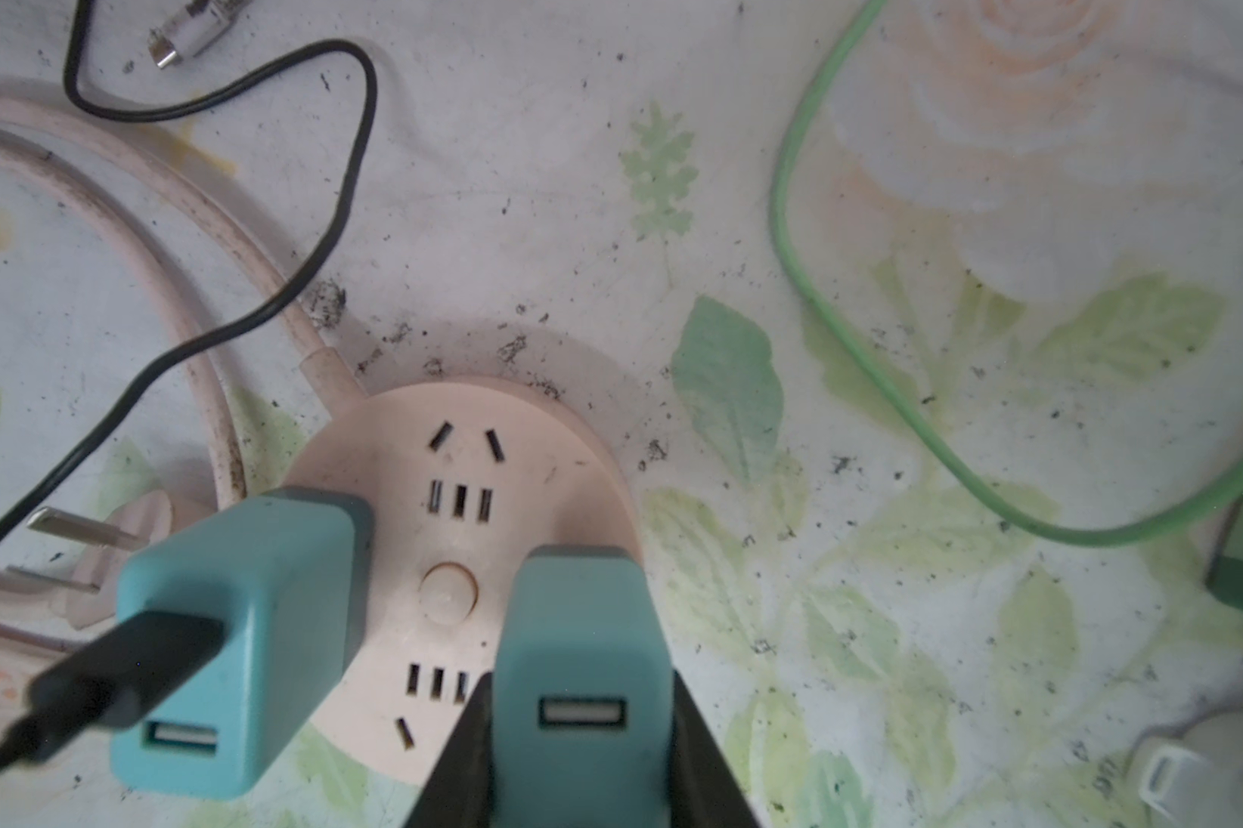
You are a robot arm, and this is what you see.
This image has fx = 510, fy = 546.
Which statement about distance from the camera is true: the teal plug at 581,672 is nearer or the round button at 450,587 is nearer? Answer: The teal plug is nearer.
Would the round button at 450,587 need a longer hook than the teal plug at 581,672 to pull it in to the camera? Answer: Yes.
